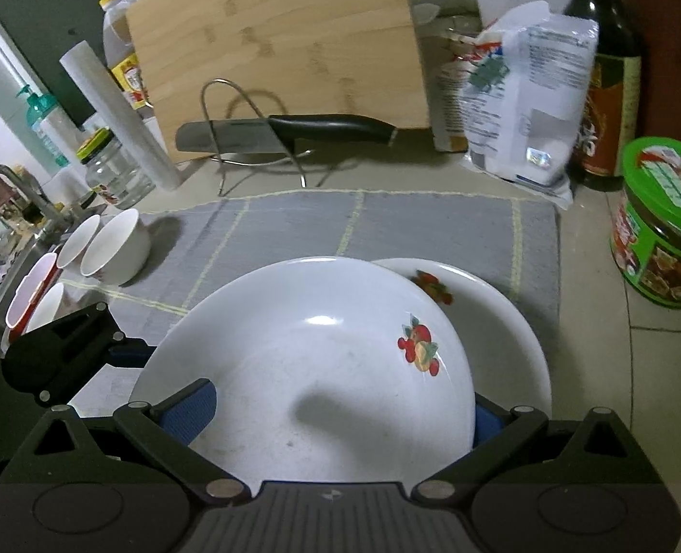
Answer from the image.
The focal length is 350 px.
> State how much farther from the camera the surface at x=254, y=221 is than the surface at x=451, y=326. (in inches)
10.1 in
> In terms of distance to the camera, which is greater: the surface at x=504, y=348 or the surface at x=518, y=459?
the surface at x=504, y=348
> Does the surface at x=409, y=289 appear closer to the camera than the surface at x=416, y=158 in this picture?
yep
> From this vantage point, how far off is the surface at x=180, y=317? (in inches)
13.1 in
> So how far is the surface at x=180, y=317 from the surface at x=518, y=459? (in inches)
13.1 in
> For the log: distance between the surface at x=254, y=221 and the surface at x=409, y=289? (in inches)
10.8 in
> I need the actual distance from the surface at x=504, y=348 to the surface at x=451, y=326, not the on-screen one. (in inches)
2.3 in
